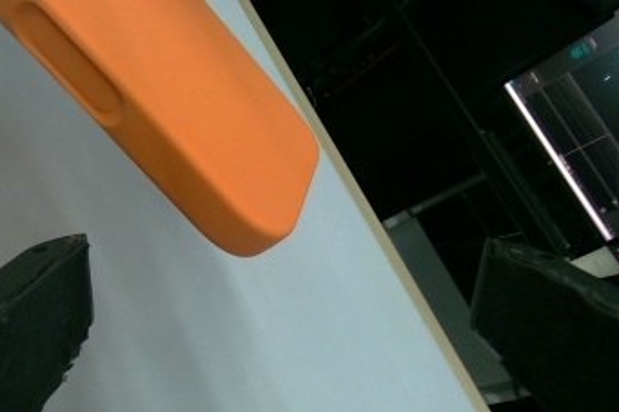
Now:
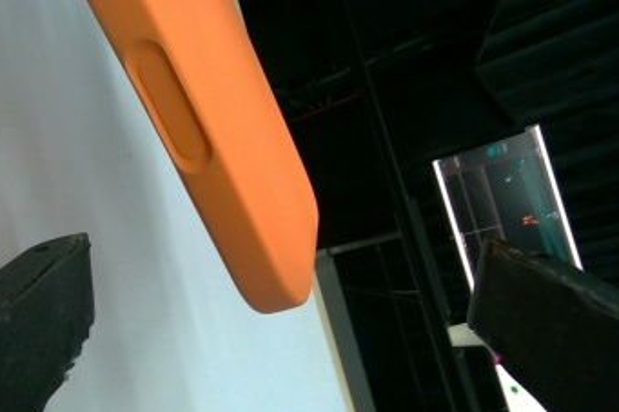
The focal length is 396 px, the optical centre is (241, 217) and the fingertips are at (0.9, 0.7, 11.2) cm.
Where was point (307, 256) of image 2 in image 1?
[297, 190]
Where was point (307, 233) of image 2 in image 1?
[297, 167]
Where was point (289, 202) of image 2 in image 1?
[259, 138]
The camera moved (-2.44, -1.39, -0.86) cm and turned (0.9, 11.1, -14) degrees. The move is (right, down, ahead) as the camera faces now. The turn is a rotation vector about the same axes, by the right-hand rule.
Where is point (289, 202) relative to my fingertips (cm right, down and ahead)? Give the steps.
In image 1: (259, 138)
Lens distortion: small
Without the rotation = (259, 138) rotated by (-0.9, -11.1, 14) degrees = (201, 141)
Shift in x = 201 − 289 = -88 px
Pixels from centre = 201 − 241 = -40 px
Depth = (focal length × move right − pixels from centre × move ahead) ÷ shift = (396 × (-2.44) − (-40) × (-0.86)) ÷ (-88) = (-966.24 − 34.4) ÷ (-88) = -1000.64 ÷ (-88) = 11.4 cm
Right of the camera = (x − centre x) × depth ÷ focal length = (289 − 241) × 11.4 ÷ 396 = 1.4 cm
Down from the camera = (y − centre y) × depth ÷ focal length = (202 − 217) × 11.4 ÷ 396 = -0.4 cm
Offset = (right, down, depth) − fingertips = (1.4, -0.4, 11.4) − (0.9, 0.7, 11.2) = (0.5, -1.1, 0.2) cm
Would closing now pinch that exact spot? yes
